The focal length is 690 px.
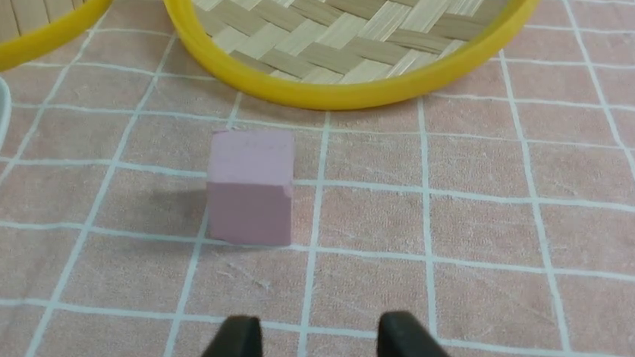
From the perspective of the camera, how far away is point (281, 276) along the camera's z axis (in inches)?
10.91

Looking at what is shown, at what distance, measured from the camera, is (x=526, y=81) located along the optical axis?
1.263 feet

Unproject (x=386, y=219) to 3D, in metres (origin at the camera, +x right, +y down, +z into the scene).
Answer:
(0.030, 0.018, 0.303)

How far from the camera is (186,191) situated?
0.310 m

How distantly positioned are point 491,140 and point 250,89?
0.125 meters

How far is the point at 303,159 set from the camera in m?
0.330

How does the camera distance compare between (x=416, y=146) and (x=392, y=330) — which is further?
(x=416, y=146)

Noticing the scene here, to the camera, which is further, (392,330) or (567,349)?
(567,349)

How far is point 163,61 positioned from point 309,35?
8.4 cm

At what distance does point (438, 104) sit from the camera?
0.366 meters

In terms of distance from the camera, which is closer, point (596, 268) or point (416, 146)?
point (596, 268)

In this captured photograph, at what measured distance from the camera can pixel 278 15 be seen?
1.339 ft

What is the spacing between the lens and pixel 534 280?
0.280 m

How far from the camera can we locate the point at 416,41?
356mm

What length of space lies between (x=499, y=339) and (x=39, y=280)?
180 millimetres

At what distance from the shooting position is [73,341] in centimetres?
25.0

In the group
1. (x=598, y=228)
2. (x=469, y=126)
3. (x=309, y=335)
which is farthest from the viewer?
(x=469, y=126)

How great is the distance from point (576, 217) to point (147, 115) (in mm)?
211

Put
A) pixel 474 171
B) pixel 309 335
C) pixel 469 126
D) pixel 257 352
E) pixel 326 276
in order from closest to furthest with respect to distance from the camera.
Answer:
pixel 257 352 < pixel 309 335 < pixel 326 276 < pixel 474 171 < pixel 469 126

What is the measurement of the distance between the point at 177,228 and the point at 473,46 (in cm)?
16.9

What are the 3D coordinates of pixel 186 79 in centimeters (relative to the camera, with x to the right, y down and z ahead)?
(-7.2, -5.5, 37.7)

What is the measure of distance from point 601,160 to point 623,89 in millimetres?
67

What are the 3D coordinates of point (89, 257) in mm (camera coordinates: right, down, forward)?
(-94, 32, 279)
